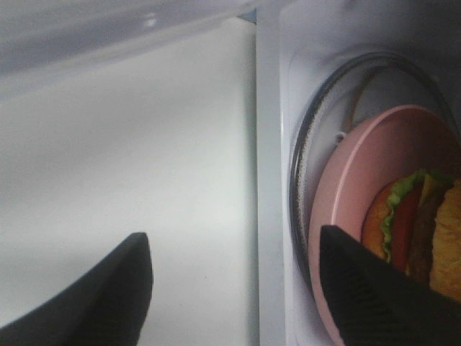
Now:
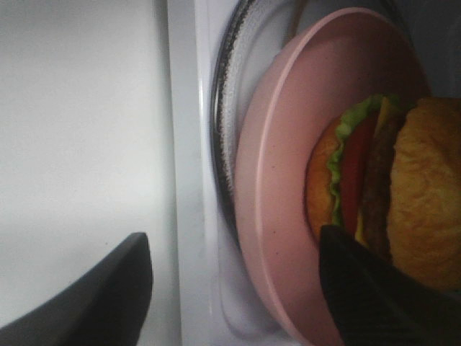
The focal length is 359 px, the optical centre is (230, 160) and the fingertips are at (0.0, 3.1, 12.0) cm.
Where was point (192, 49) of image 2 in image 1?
[277, 137]
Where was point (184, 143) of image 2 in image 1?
[267, 205]
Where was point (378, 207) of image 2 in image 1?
[422, 266]
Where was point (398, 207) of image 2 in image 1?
[438, 267]
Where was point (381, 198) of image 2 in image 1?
[425, 259]
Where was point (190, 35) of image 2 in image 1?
[275, 127]
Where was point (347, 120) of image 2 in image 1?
[397, 191]
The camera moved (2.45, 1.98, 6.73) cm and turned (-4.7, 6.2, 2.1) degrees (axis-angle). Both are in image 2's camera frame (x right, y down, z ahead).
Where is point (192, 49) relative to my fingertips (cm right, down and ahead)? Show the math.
Same point in image 1: (277, 137)
Lens distortion: small
Without the rotation = (277, 137) rotated by (4.7, -6.2, -2.1) degrees = (237, 106)
Parallax in y = 106 - 49 = 57 px
Pixels from centre = 106 - 160 = -54 px
Depth = (focal length * move down - pixels from centre * move ahead) / parallax = (359 * 1.98 - (-54) * 6.73) / 57 = (710.82 - (-363.42)) / 57 = 1074.24 / 57 = 18.8 cm
Right of the camera = (x - centre x) * depth / focal length = (192 - 230) * 18.8 / 359 = -2.0 cm
Down from the camera = (y - centre y) * depth / focal length = (49 - 160) * 18.8 / 359 = -5.8 cm
From the fingertips = (right, down, depth) - fingertips = (-2.0, -5.8, 18.8) - (0.0, 3.1, 12.0) = (-2.0, -8.9, 6.8) cm
Between the fingers? no
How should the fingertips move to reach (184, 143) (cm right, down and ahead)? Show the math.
Same point in image 1: (267, 205)
Lens distortion: small
Without the rotation = (267, 205) rotated by (4.7, -6.2, -2.1) degrees = (229, 174)
Parallax in x = 229 - 184 = 45 px
Pixels from centre = 229 - 230 = -1 px
Depth = (focal length * move right - pixels from centre * move ahead) / parallax = (359 * 2.45 - (-1) * 6.73) / 45 = (879.55 - (-6.73)) / 45 = 886.28 / 45 = 19.7 cm
Right of the camera = (x - centre x) * depth / focal length = (184 - 230) * 19.7 / 359 = -2.5 cm
Down from the camera = (y - centre y) * depth / focal length = (143 - 160) * 19.7 / 359 = -0.9 cm
From the fingertips = (right, down, depth) - fingertips = (-2.5, -0.9, 19.7) - (0.0, 3.1, 12.0) = (-2.5, -4.0, 7.7) cm
Between the fingers? no
